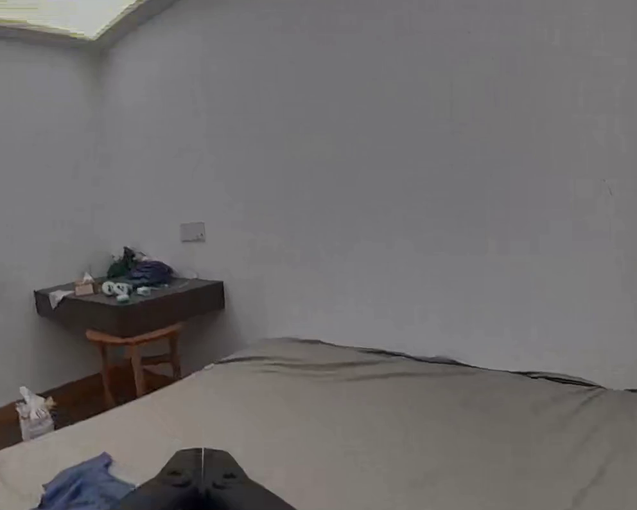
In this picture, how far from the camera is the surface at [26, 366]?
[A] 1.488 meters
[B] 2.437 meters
A

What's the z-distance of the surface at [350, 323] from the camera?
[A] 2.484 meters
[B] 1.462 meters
B

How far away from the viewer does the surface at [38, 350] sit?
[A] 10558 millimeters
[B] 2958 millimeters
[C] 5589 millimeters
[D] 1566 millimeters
D

